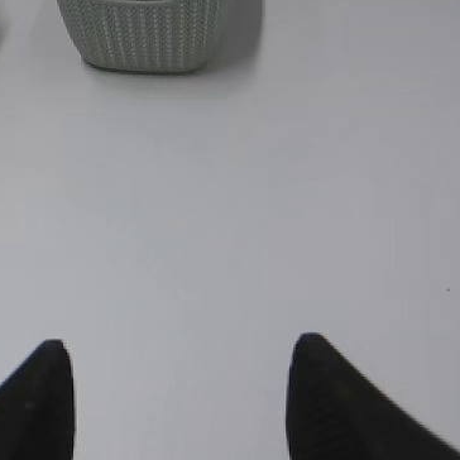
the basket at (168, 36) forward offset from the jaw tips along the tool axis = 0.42 meters.
